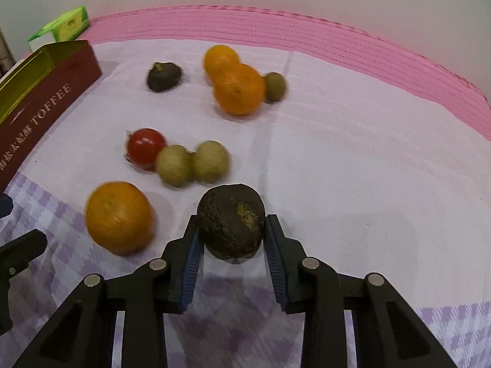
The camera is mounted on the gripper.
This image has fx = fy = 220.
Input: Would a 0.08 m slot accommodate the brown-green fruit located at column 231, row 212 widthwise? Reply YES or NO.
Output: YES
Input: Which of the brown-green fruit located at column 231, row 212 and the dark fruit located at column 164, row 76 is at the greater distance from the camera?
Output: the dark fruit
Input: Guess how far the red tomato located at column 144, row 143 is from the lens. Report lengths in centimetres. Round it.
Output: 14 cm
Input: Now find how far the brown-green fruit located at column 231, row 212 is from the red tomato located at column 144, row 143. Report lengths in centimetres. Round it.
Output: 7 cm
